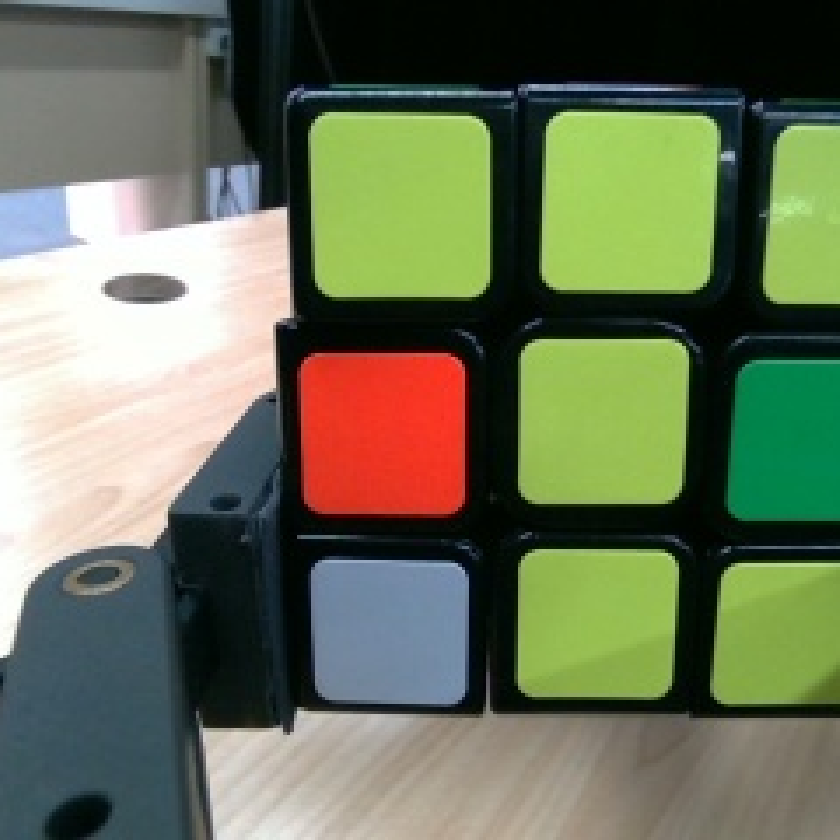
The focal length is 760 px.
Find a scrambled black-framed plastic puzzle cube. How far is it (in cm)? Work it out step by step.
Location: (610, 323)
Edge pixels: (621, 85), (621, 708)
Apparent size = 708 - 85 = 623 px
Physical size ≈ 6.4 cm
Depth = focal length * physical size / apparent size = 760 * 6.4 / 623 = 7.8 cm
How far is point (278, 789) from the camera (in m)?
0.207
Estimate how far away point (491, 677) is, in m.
0.084
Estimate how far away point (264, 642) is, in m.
0.075
